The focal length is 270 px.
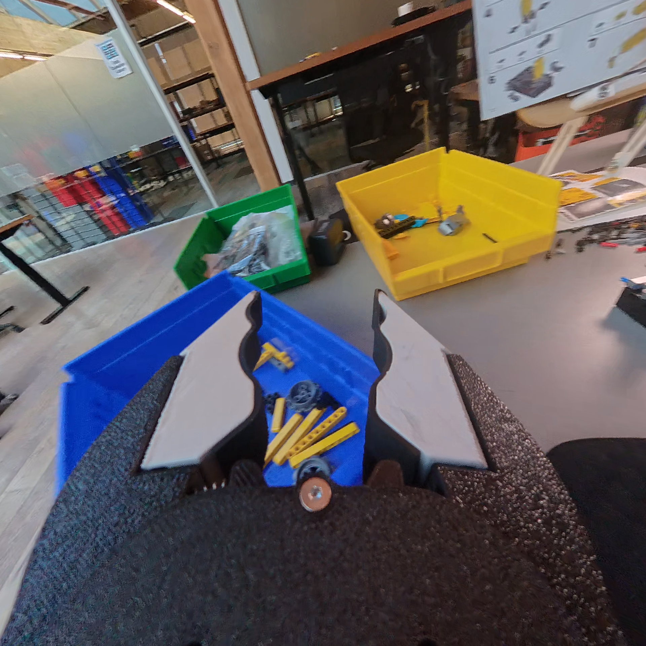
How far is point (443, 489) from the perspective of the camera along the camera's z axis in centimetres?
5.8

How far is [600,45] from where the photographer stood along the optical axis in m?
0.29

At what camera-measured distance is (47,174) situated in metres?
3.58

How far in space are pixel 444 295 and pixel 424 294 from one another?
2.6 centimetres

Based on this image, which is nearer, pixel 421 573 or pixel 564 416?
pixel 421 573

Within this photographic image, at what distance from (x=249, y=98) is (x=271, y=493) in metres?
2.75

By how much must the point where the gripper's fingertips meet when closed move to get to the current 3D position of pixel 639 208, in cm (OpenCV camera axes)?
(45.3, -14.9, 23.5)

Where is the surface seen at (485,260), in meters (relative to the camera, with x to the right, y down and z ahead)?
(0.202, -0.078, 0.338)

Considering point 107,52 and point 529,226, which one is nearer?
point 529,226

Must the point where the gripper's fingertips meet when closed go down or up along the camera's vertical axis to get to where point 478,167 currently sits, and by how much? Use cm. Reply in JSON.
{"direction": "up", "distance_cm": 23.2}

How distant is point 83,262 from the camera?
365.5cm

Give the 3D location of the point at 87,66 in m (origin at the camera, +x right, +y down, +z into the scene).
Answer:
(-2.542, -2.771, 2.924)

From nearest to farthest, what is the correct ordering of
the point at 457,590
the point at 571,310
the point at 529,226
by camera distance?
the point at 457,590, the point at 571,310, the point at 529,226

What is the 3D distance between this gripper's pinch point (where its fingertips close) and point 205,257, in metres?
0.47

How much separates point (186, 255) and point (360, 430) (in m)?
0.42

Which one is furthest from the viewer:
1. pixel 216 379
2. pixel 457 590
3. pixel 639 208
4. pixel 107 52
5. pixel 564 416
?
pixel 107 52

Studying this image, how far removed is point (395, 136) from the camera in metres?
2.14

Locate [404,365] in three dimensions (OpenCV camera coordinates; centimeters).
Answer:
(2.7, 1.4, 8.9)

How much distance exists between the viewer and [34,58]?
2.89m

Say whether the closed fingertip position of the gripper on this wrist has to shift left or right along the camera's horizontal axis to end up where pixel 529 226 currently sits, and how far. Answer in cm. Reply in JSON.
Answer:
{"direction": "right", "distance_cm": 27.0}

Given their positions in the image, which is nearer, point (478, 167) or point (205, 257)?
point (478, 167)

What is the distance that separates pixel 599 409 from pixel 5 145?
223.28 inches

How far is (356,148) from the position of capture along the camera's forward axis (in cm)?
219.7

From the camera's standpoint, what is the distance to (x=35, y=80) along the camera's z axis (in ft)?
9.78

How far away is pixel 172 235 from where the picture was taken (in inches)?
137.48

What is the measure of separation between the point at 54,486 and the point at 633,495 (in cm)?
173.9

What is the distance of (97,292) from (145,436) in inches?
135.13
